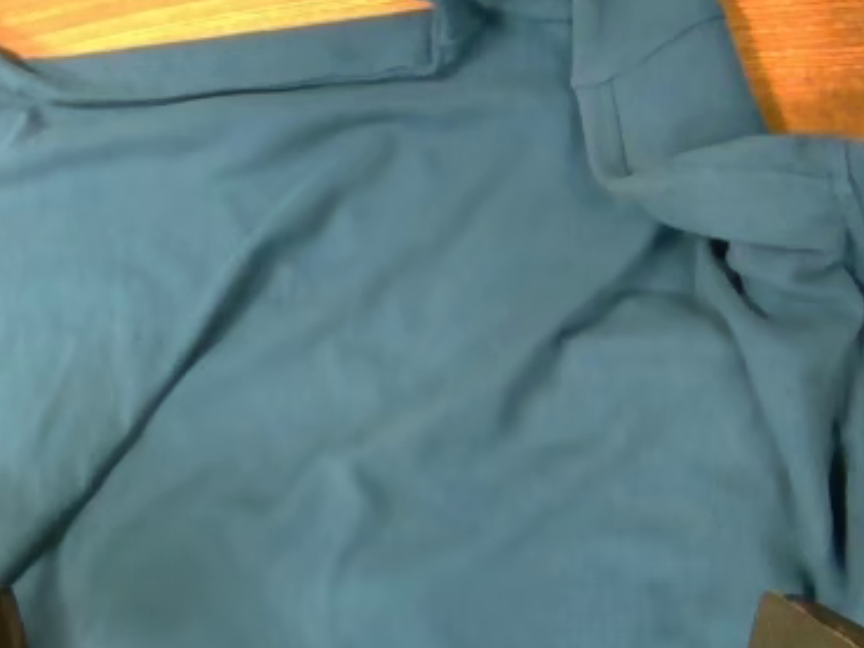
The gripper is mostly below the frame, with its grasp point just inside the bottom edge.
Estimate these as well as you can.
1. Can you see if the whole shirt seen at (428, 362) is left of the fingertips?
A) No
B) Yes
A
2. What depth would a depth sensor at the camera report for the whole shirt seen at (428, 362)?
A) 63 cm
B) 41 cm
B
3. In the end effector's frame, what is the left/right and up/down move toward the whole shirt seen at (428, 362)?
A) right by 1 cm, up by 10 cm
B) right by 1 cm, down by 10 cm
B
